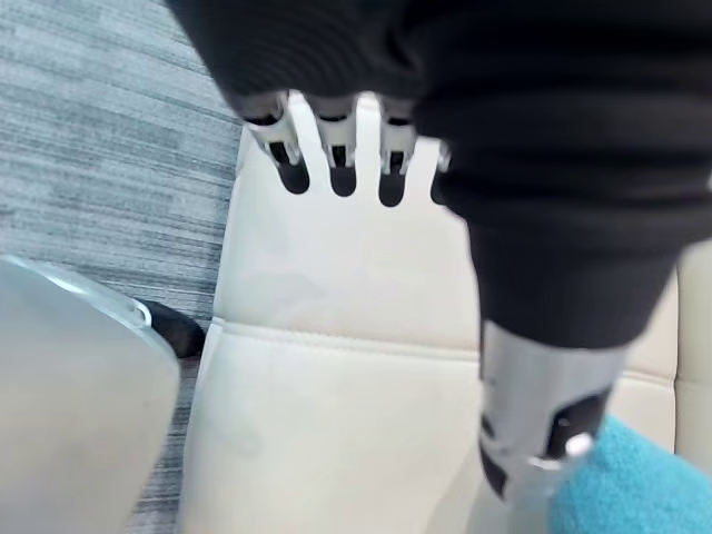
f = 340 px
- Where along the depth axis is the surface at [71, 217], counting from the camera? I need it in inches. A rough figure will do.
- 20 inches
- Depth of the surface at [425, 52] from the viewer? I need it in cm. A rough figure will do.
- 5 centimetres
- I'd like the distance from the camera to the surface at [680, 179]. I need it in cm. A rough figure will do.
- 4 centimetres
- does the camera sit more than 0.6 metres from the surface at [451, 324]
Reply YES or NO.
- NO
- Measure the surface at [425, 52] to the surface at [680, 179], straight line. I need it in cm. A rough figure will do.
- 4 centimetres
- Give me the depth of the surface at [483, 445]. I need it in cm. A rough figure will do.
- 8 centimetres
